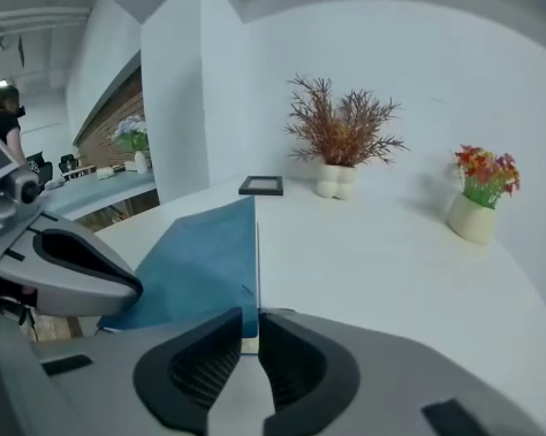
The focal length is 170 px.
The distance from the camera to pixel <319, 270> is 20.4 cm.
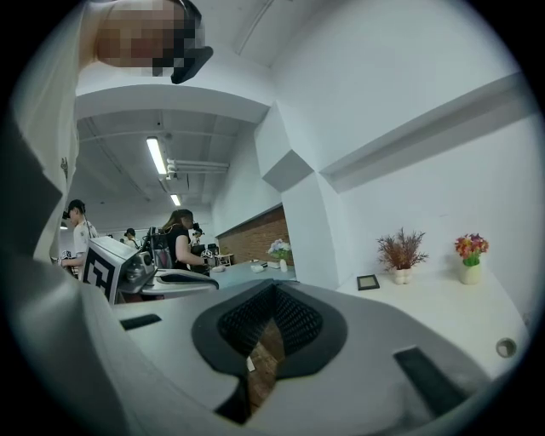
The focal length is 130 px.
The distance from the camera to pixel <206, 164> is 234.6 cm.
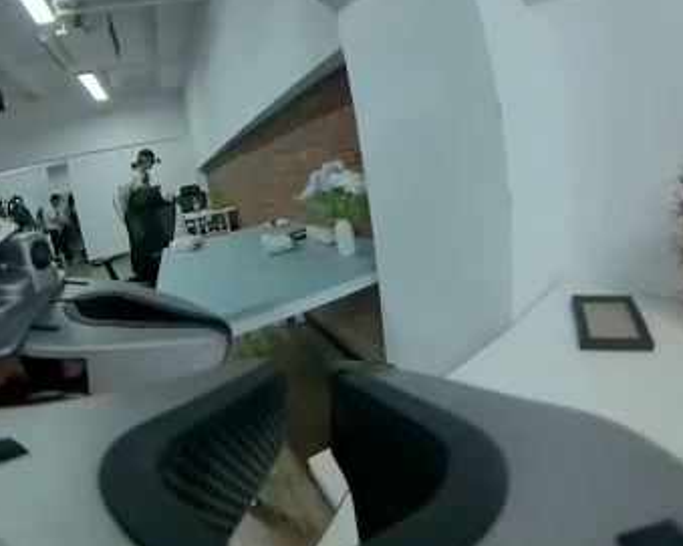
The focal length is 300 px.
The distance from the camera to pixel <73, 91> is 326.8 cm.
